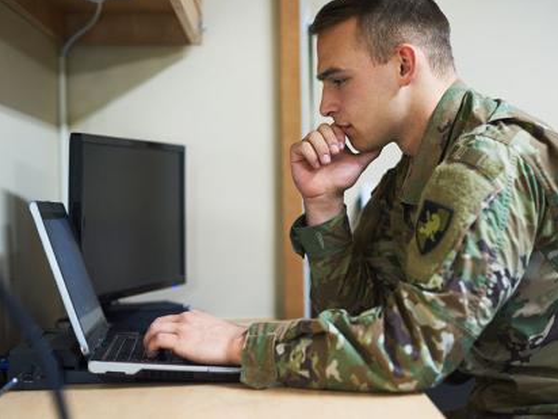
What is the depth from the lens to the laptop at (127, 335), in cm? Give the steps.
Opposite edges: (32, 201), (218, 374)
Real size across the line of sight ~ 38.0 cm
Size in pixels = sqrt((218 - 32)**2 + (374 - 201)**2) = 254 px
Focal length ~ 680 px
Depth = focal length * real size / size in pixels = 680 * 38.0 / 254 = 101.7 cm
